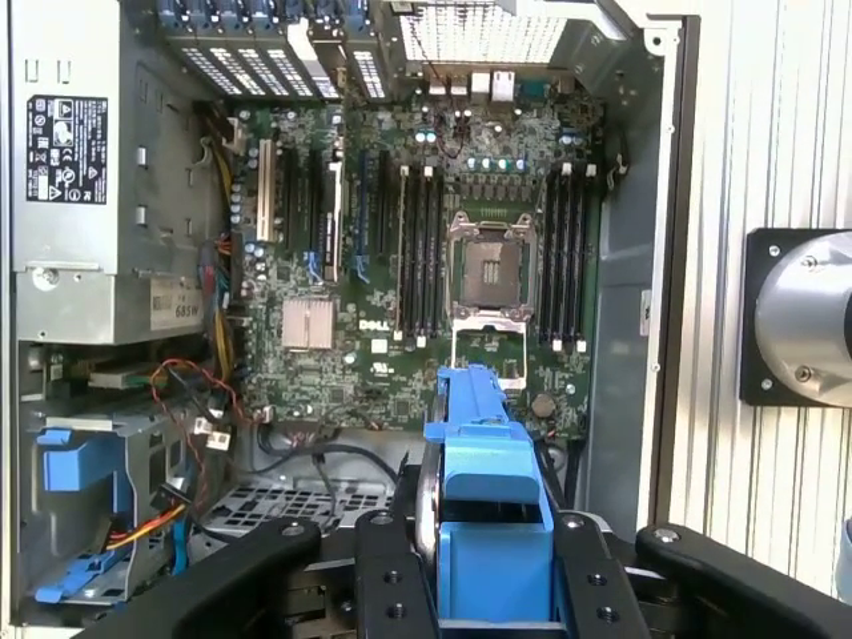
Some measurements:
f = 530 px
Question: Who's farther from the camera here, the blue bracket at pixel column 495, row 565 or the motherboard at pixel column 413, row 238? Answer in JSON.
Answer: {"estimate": "motherboard"}

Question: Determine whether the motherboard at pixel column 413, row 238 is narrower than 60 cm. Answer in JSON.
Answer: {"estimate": true}

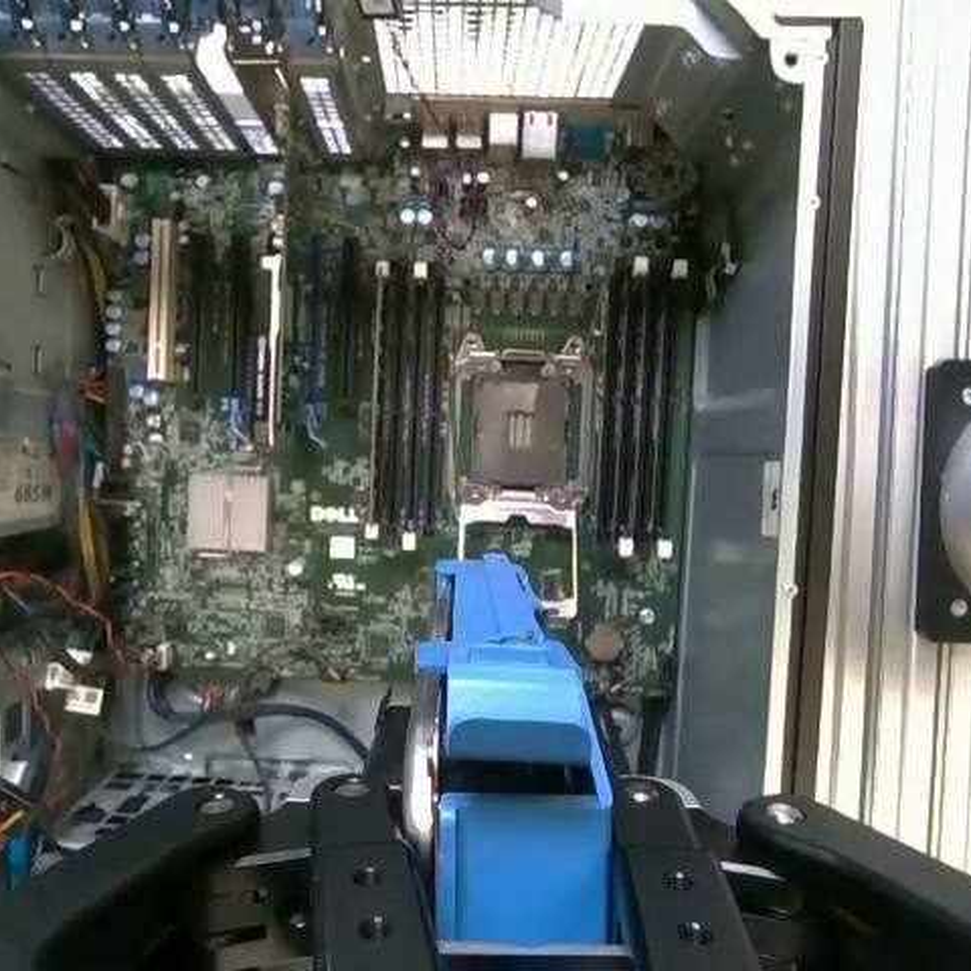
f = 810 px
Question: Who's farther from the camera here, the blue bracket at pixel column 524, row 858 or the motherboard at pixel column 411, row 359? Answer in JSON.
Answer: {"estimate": "motherboard"}

